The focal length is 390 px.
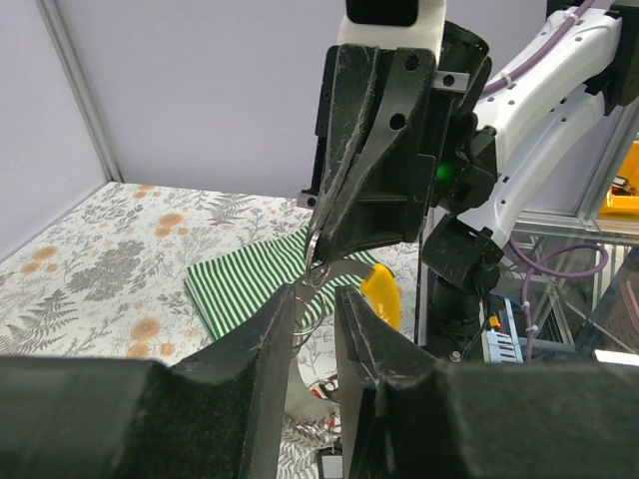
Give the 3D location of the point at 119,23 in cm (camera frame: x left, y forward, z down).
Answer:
(38.3, 72.5, -41.9)

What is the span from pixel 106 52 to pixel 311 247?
83.7cm

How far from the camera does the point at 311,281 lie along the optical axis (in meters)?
0.16

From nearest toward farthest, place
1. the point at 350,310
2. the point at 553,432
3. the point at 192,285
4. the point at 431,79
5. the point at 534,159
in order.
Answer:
1. the point at 553,432
2. the point at 350,310
3. the point at 431,79
4. the point at 534,159
5. the point at 192,285

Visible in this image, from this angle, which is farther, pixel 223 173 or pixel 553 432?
pixel 223 173

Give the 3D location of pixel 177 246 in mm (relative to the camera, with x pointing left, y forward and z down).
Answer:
(258, 693, 4)

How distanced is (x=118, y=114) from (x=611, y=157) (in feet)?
3.18

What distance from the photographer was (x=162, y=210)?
0.79m

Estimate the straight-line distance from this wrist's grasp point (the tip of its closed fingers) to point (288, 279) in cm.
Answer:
45.8

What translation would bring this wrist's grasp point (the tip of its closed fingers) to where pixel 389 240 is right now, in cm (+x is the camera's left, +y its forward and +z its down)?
(-4.0, 5.8, -2.1)

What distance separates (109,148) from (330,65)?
85.2 cm

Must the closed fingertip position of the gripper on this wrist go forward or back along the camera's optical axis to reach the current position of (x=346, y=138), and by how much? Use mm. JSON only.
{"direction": "forward", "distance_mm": 37}

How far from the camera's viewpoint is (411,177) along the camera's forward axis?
20.9cm

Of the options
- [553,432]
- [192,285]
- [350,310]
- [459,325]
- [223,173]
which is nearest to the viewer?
[553,432]

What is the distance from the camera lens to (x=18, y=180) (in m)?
0.71

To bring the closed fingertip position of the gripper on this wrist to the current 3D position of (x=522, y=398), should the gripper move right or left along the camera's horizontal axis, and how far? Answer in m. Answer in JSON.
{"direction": "right", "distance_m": 0.020}

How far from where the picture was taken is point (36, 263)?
66.4 cm

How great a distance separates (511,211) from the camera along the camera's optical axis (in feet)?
1.45

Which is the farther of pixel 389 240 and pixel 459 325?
pixel 459 325

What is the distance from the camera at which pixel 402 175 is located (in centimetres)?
20.9

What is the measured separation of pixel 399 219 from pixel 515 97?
8.91 inches

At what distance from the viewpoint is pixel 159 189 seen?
2.826ft

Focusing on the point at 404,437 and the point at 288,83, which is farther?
the point at 288,83

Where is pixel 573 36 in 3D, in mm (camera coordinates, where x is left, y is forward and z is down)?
(-236, 359, -195)

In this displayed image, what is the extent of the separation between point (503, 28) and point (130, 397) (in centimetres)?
74.9

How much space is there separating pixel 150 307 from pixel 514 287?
0.55m

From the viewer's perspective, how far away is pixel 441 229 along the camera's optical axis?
474mm
